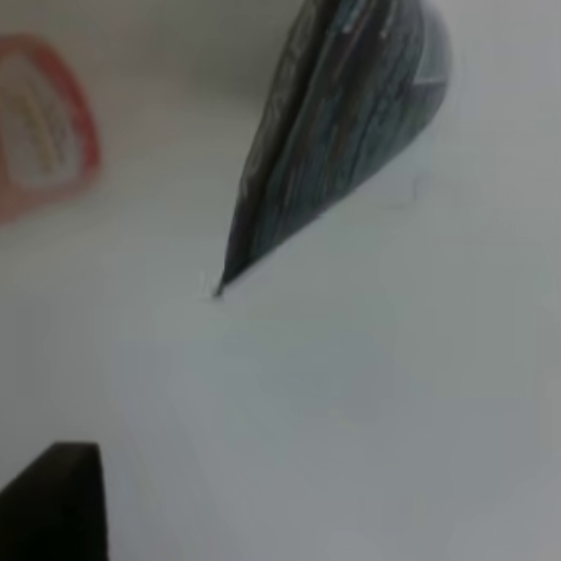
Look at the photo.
- How far would my fingertips travel in a straight line to get to the tube near (339,98), in inches?
- approximately 4.6in
